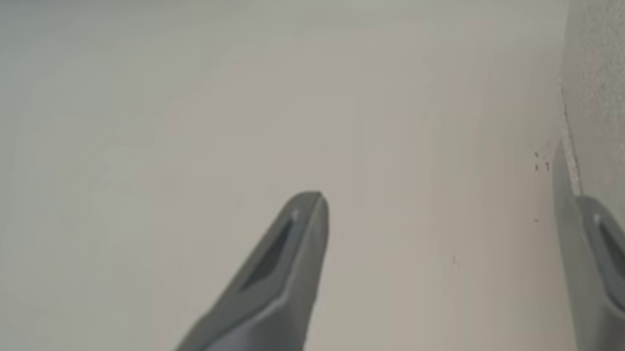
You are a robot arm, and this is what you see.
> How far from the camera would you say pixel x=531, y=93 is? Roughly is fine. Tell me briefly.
Around 54 centimeters.
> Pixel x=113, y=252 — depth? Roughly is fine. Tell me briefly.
I'd estimate 53 centimeters.
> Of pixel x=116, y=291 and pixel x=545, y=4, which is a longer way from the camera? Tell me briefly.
Pixel x=545, y=4 is the more distant one.
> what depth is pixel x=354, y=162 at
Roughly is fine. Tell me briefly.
I'd say 54 centimeters.
